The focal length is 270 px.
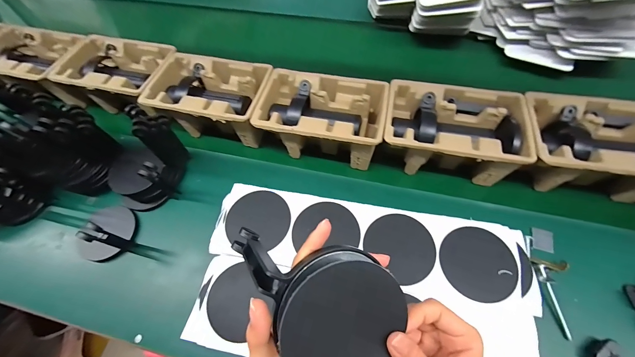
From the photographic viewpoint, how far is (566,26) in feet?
1.956

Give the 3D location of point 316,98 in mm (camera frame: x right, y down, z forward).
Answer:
(-1, -149, 500)

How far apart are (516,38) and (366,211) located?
61.0 cm

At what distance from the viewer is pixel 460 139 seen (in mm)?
420

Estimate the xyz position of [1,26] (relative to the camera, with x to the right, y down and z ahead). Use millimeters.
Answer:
(-765, -368, 648)

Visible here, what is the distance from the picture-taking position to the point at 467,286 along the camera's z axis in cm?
33.5

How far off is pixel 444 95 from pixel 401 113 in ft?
0.260

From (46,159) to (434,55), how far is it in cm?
89.8

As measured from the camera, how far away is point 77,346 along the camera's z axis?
95.9 centimetres

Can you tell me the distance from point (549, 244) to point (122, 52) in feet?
2.968

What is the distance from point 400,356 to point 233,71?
0.548 metres

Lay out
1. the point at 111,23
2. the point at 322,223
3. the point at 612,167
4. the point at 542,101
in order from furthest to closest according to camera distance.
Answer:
the point at 111,23, the point at 542,101, the point at 612,167, the point at 322,223

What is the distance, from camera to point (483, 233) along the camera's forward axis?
367 mm

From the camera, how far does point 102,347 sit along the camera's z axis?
3.338 feet

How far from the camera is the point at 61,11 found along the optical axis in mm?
1173

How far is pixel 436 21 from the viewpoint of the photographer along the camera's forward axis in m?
0.670

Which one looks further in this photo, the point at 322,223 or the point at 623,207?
the point at 623,207

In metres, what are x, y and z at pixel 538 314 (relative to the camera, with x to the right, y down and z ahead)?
(0.265, 0.163, 0.321)

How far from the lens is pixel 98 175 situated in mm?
497

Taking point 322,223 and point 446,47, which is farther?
point 446,47

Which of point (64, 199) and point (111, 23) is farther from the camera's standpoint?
point (111, 23)

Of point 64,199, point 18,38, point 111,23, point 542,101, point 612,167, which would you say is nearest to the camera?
point 612,167

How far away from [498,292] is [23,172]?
746 mm
